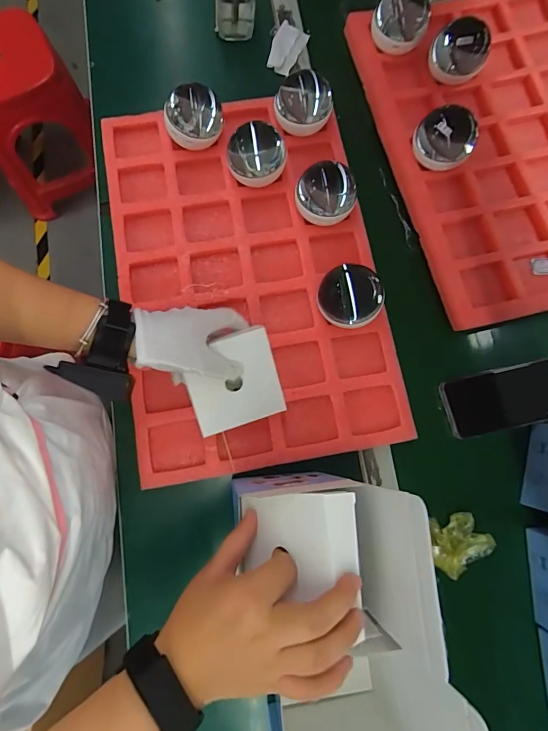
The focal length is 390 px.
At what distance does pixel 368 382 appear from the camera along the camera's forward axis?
19.71 inches

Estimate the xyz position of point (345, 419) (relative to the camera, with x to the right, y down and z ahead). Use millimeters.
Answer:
(85, 63, 490)

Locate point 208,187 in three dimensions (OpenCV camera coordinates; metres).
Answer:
(-0.090, -0.243, 0.507)

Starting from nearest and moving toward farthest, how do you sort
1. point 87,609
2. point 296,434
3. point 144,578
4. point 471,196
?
point 87,609, point 296,434, point 471,196, point 144,578

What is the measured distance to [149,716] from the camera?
26.1 cm

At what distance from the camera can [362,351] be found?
1.668 feet

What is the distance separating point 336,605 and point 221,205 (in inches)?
17.97

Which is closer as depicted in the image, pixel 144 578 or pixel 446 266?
pixel 446 266

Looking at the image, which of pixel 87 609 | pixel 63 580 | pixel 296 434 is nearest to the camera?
pixel 63 580

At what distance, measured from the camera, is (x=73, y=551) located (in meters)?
0.326

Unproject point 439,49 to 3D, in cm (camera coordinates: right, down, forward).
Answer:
(23.4, -45.0, 53.7)

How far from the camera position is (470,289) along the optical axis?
1.686ft

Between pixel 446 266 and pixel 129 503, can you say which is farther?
pixel 129 503

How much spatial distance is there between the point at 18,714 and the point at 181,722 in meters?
0.197

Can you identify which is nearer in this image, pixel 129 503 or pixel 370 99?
pixel 370 99

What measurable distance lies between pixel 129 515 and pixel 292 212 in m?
0.536

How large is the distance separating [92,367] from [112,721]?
255 millimetres

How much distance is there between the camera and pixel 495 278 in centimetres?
52.1

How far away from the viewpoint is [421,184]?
1.778 ft

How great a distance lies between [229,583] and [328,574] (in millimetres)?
81

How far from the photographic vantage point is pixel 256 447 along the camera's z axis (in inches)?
18.90

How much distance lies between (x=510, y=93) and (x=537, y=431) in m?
0.510

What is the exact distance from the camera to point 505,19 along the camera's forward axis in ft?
2.040
